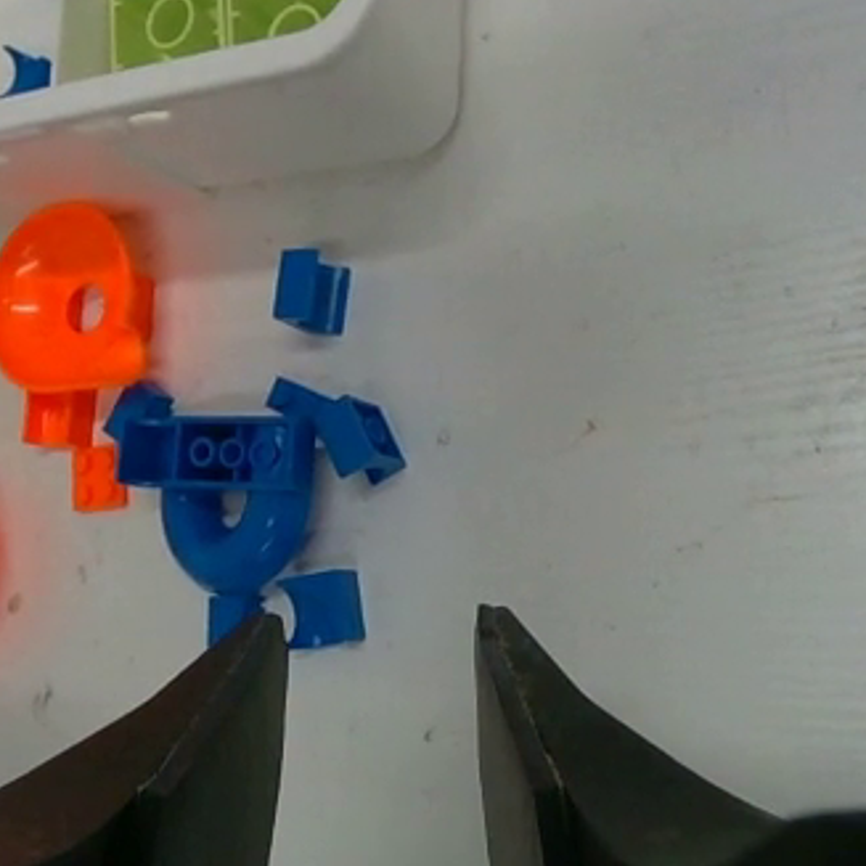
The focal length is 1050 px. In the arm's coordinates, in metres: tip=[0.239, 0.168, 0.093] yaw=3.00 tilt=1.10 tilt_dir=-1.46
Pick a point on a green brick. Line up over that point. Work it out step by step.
Green brick: pixel (165, 1)
Going straight down, the gripper lands at: (551, 643)
Offset right in the image ≈ -0.075 m
Offset up in the image ≈ 0.146 m
Image right, in the arm's axes = (cos(yaw), sin(yaw)) = (cos(3.00), sin(3.00)) = (-0.990, 0.141)
Image up, in the arm's axes = (-sin(yaw), cos(yaw)) = (-0.141, -0.990)
Move = offset right · image right + offset up · image up = -0.075 · (-0.990, 0.141) + 0.146 · (-0.141, -0.990) = (0.054, -0.155) m
Target = tip + move = (0.239, 0.168) + (0.054, -0.155) = (0.293, 0.013) m
Length of the move = √(0.054² + (-0.155)²) = 0.164 m
Already lined up (within 0.02 m)? 0.164 ≥ 0.02, so no
